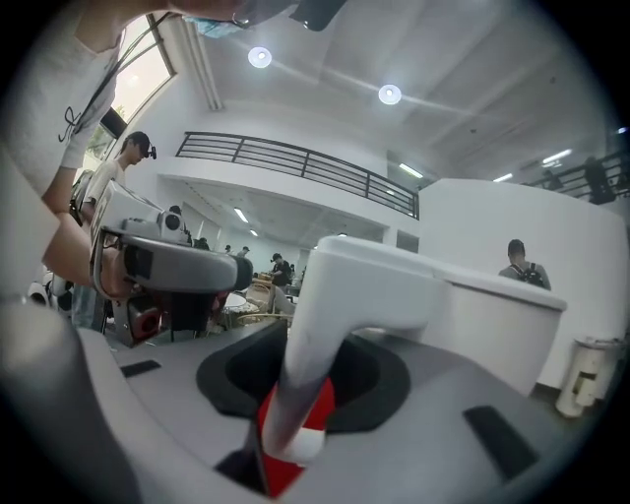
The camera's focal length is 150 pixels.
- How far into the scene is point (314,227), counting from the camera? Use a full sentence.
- From the lens, point (314,227) is about 447.7 centimetres away.
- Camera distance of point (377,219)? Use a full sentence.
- The camera sees point (377,219) at a depth of 290.5 centimetres.
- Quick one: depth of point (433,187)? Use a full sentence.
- Point (433,187) is at a depth of 267.1 centimetres.
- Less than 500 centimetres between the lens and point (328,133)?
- Yes
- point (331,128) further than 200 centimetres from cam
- Yes
